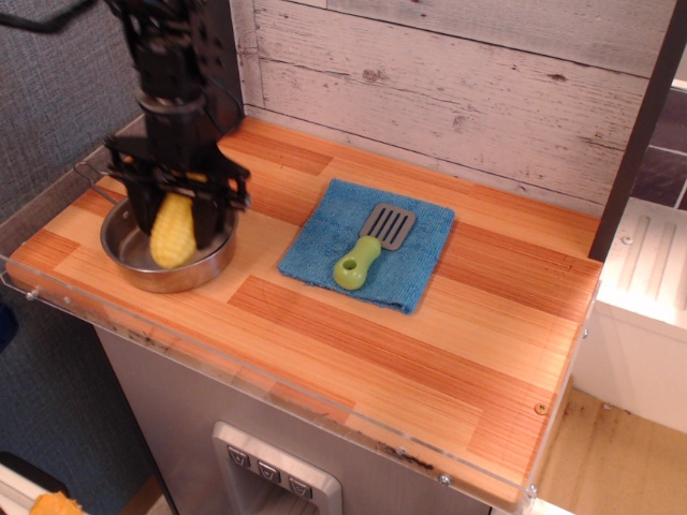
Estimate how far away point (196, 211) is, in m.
0.437
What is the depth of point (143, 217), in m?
0.456
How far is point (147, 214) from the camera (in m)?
0.458
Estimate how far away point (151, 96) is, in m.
0.394
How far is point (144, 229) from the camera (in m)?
0.464
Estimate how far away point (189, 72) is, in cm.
38.8
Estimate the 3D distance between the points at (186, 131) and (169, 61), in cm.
4.5
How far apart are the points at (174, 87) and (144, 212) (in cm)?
10.3
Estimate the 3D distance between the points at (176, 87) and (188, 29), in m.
0.039
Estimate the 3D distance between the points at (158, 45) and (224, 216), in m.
0.130
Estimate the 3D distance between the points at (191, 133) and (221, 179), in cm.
3.8
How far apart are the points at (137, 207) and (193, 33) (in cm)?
13.8
